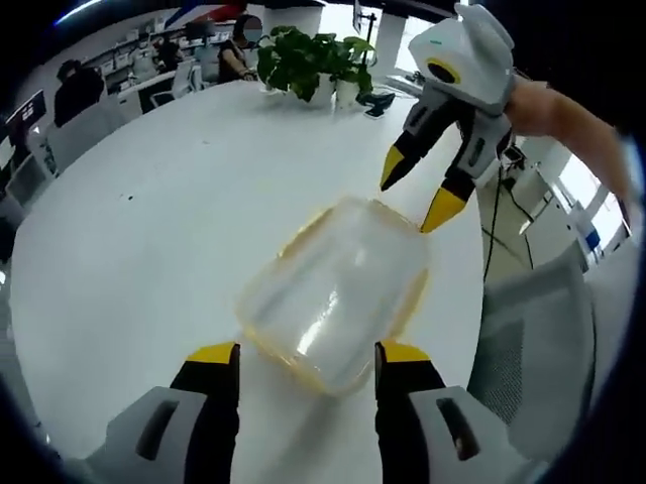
Let me know how far beyond the round white table at (151, 202) the potted plant at (308, 61) sits along the viewing direction. (in centimeters) Round it.
Answer:
roughly 14 centimetres
What distance is the spot at pixel (200, 228) from the camera at? (in centimeters) Round it.
Answer:
roughly 25 centimetres
What is the distance between the camera and the spot at pixel (210, 200)? (in centimeters) Round it.
Answer:
roughly 29 centimetres
distance camera the spot at pixel (288, 392)
(in centimeters) Round it.
Answer:
roughly 16 centimetres
